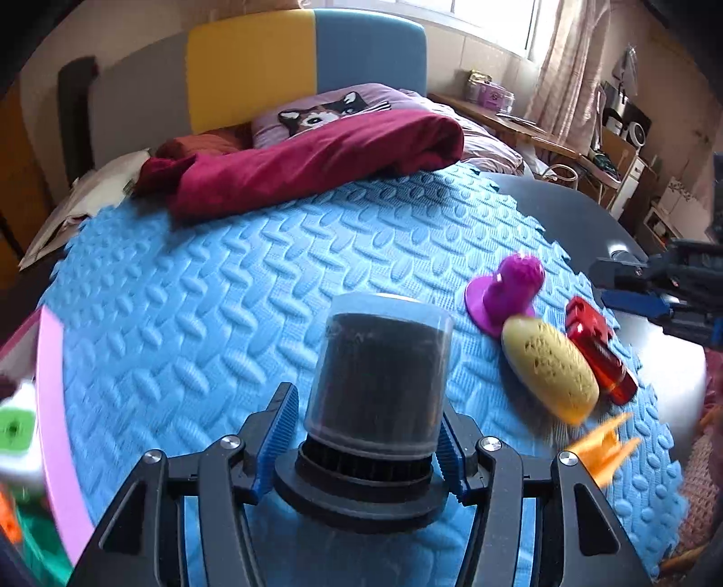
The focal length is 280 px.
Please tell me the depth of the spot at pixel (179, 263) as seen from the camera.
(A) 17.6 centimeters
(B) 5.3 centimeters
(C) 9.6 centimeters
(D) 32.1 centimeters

A

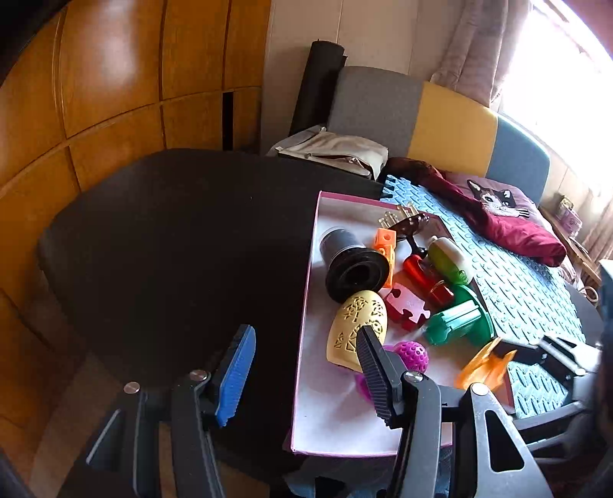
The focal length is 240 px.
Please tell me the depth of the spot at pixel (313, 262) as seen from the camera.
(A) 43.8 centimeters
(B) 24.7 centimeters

B

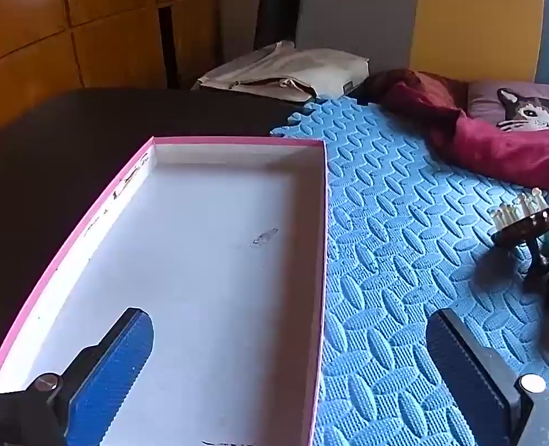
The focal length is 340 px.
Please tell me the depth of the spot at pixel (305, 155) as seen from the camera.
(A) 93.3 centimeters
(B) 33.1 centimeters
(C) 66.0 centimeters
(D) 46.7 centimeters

B

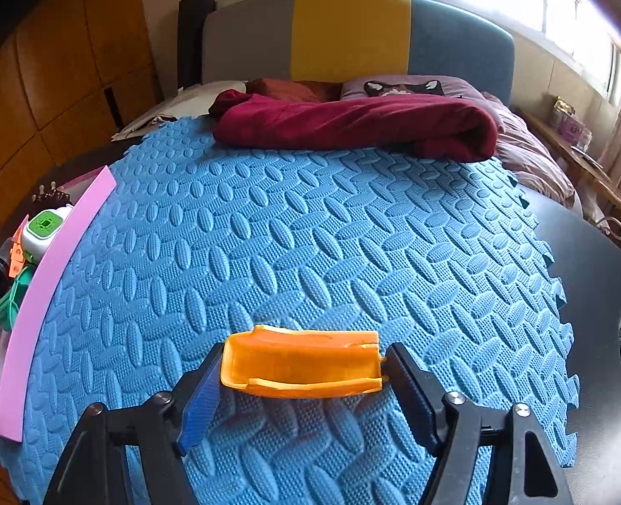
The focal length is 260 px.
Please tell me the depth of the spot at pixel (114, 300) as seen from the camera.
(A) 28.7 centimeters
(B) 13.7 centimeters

B

